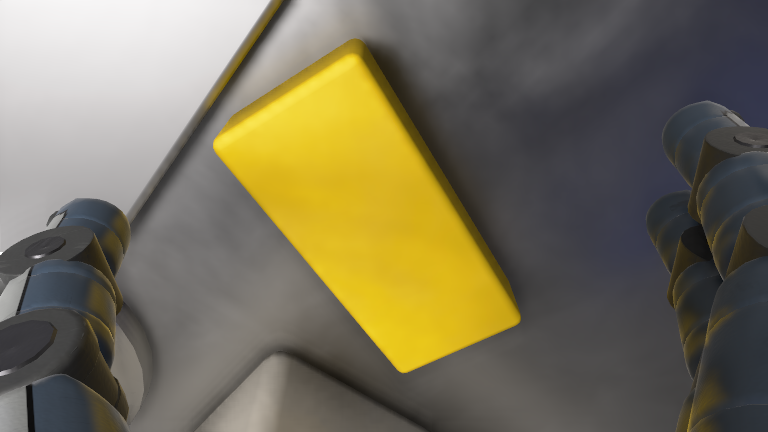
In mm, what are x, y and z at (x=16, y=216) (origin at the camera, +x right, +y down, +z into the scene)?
(-146, 0, 203)

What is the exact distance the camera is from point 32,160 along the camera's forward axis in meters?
0.19

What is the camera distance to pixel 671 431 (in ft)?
0.96

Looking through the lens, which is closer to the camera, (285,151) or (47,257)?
(47,257)

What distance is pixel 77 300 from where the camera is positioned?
0.301ft

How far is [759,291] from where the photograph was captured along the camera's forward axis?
0.06 meters

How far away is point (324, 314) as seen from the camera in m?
0.25

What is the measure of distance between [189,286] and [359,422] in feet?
0.34

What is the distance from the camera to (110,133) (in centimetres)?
18.6

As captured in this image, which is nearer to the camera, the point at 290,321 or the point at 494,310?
the point at 494,310

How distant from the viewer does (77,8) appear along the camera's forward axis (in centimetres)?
16.5

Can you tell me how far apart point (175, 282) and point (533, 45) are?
0.18 m

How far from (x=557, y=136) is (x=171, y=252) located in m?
0.17

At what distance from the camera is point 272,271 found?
0.763 ft

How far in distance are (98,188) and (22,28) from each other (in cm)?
6.0

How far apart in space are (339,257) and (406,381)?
0.11m

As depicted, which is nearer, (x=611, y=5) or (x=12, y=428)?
(x=12, y=428)

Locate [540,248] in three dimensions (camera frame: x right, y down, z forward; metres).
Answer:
(0.070, 0.015, 0.228)

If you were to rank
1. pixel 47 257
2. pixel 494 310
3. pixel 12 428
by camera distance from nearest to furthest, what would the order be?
1. pixel 12 428
2. pixel 47 257
3. pixel 494 310

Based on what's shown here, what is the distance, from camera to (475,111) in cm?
19.6

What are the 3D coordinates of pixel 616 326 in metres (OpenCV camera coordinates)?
(0.115, 0.055, 0.252)

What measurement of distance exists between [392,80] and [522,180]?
68mm

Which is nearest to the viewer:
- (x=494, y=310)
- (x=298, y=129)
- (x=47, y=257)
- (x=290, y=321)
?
(x=47, y=257)
